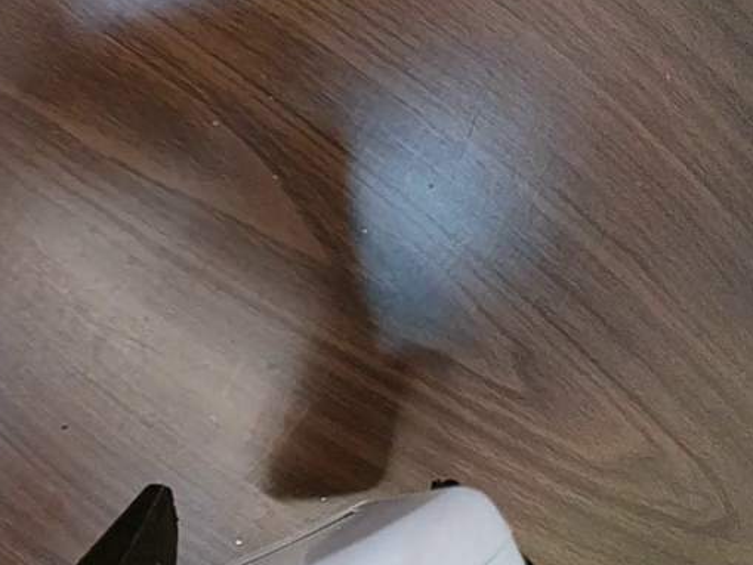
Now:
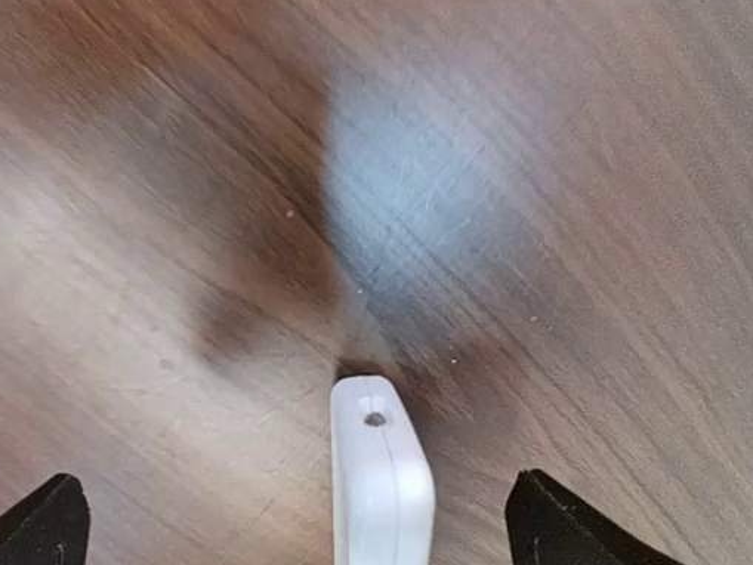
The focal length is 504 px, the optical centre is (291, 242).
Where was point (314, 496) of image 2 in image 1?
[266, 376]
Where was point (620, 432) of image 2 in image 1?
[555, 300]
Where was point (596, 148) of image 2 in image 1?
[462, 38]
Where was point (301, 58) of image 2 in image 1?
[214, 11]
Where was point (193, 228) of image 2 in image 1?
[147, 146]
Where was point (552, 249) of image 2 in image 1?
[436, 124]
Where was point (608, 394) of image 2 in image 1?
[530, 258]
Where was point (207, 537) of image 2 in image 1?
[181, 432]
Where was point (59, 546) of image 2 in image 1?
on the gripper
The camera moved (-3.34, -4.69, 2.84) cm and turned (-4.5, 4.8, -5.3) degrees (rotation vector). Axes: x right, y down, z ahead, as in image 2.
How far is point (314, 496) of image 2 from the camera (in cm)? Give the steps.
Match in image 1: (266, 376)
Lens distortion: too large to triangulate
Estimated depth ~ 14.1 cm
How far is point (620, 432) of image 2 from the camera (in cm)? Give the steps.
Match in image 1: (555, 300)
Lens distortion: too large to triangulate
Estimated depth ~ 13.1 cm
